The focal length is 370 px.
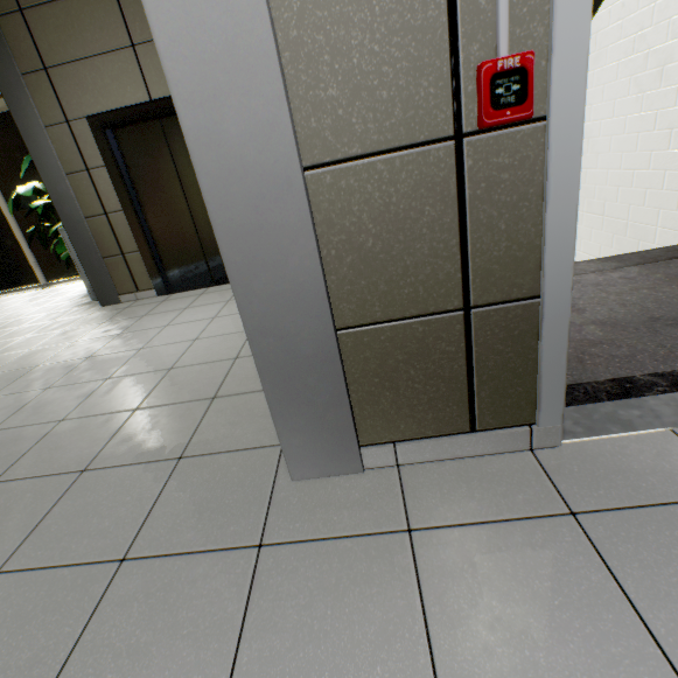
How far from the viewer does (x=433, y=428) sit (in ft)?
4.66

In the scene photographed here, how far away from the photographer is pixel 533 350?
4.18 ft

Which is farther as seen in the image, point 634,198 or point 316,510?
point 634,198

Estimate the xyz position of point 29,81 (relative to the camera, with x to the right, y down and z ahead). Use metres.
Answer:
(-3.32, -2.77, 3.88)

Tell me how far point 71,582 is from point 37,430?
4.54ft

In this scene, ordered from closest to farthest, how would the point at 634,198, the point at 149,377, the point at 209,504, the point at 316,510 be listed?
the point at 316,510 → the point at 209,504 → the point at 149,377 → the point at 634,198

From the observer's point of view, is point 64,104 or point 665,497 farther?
point 64,104

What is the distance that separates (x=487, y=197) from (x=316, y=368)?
74 cm

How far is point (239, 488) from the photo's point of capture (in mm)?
1519

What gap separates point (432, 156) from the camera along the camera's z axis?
1026 mm

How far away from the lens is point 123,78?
152 inches

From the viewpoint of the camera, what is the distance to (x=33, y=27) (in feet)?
12.1

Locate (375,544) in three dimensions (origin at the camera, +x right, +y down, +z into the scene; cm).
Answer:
(11, 65, 120)

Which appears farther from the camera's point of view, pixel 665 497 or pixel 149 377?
pixel 149 377

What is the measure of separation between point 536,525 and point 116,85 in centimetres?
521

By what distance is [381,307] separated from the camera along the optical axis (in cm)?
122

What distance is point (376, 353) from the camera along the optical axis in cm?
129

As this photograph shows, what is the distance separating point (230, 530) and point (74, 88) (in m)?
4.91

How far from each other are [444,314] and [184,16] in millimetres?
1053

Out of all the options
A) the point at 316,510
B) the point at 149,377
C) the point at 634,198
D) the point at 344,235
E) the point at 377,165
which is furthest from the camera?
the point at 634,198

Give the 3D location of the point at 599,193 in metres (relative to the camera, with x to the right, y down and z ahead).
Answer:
(2.98, -1.68, 4.32)

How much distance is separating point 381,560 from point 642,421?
1.14m

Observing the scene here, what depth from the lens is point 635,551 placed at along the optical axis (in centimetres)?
105
